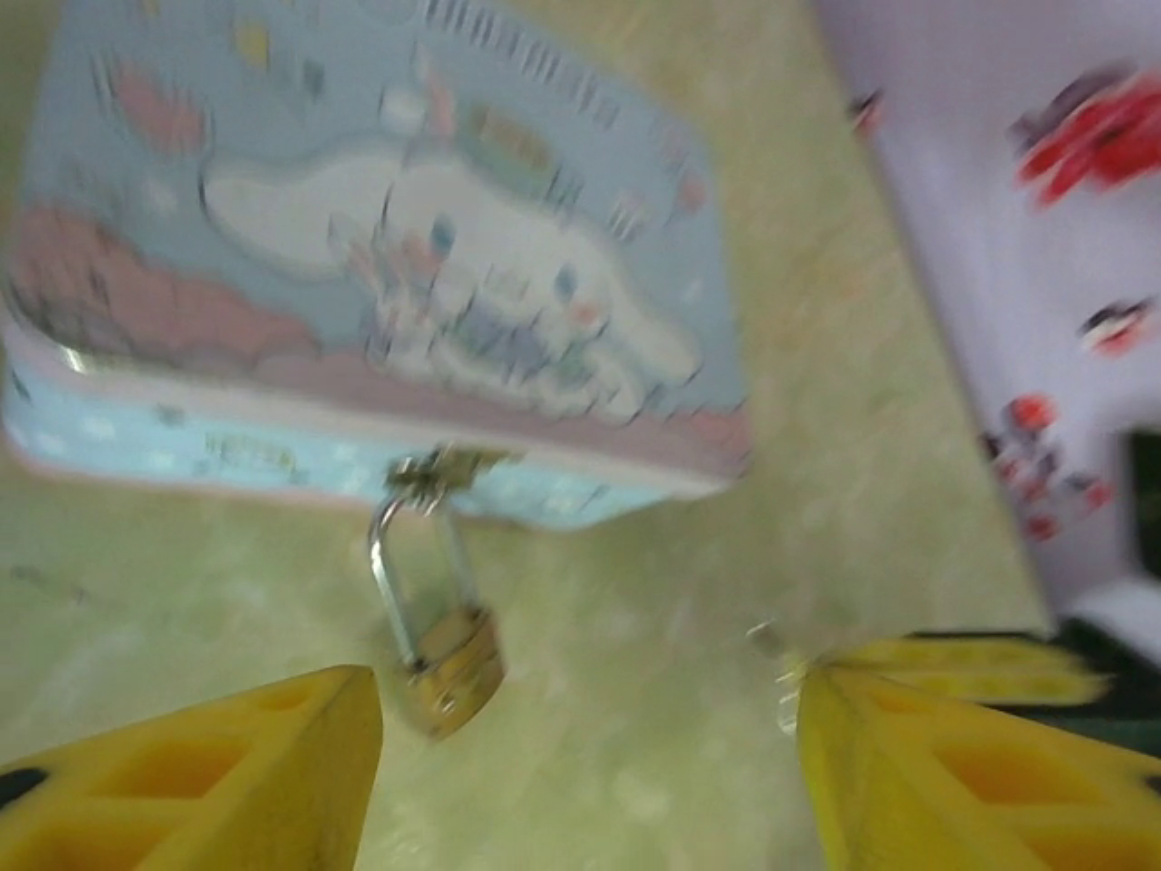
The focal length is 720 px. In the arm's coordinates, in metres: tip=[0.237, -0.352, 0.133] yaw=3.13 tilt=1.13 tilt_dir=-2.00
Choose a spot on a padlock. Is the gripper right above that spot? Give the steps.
Padlock: pixel (454, 666)
Spot straight below the gripper: (283, 710)
Gap right in the image ≈ 0.035 m
Gap up in the image ≈ 0.012 m
Image right, in the arm's axes = (cos(yaw), sin(yaw)) = (cos(3.13), sin(3.13)) = (-1.000, 0.012)
Image up, in the arm's axes = (-sin(yaw), cos(yaw)) = (-0.012, -1.000)
Move = gap right × image right + gap up × image up = 0.035 × (-1.000, 0.012) + 0.012 × (-0.012, -1.000) = (-0.035, -0.012) m
Goal = tip + move = (0.237, -0.352) + (-0.035, -0.012) = (0.202, -0.364) m
Length of the move = √((-0.035)² + (-0.012)²) = 0.037 m
Lined up (within 0.02 m)? 0.037 ≥ 0.02, so no
